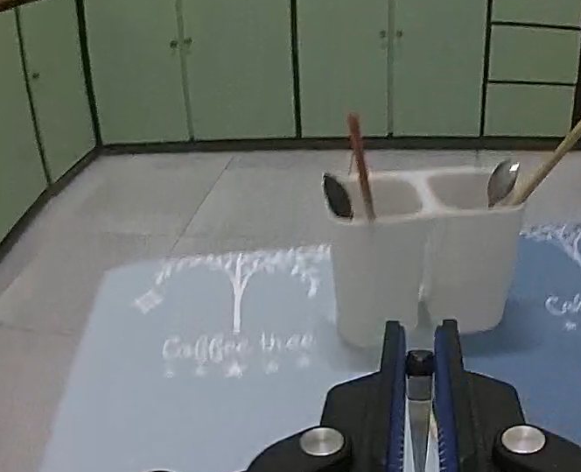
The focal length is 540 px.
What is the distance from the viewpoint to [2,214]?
1631mm

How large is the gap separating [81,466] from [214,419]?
110 mm

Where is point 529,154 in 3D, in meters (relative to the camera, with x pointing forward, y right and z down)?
(1.941, 0.934, -0.318)

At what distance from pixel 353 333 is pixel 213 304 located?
5.52 inches

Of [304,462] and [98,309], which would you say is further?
[98,309]

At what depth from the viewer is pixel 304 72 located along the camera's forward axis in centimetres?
200.9

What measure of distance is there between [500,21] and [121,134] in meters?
1.66

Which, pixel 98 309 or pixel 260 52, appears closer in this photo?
pixel 98 309

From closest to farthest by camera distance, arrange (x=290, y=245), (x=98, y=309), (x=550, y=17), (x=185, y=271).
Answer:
(x=98, y=309)
(x=185, y=271)
(x=290, y=245)
(x=550, y=17)

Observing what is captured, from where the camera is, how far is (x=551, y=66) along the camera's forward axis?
180.0cm

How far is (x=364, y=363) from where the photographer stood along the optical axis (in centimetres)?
41.6

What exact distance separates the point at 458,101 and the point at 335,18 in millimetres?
575

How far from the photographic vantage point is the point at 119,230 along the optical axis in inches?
67.98

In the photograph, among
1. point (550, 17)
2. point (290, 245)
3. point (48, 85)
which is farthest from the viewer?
point (48, 85)

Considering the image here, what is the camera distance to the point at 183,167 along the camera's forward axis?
2122mm

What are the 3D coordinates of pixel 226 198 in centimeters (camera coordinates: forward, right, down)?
(185.9, -22.6, -12.7)

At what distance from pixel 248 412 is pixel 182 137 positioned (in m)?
1.99

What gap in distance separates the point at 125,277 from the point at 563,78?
6.138ft

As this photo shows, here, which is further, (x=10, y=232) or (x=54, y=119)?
(x=54, y=119)

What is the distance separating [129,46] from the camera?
6.805 feet

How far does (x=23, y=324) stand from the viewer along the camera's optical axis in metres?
1.33

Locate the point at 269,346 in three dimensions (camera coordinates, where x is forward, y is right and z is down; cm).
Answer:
(44.7, -2.0, 9.2)

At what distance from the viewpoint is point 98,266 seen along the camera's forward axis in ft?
5.07
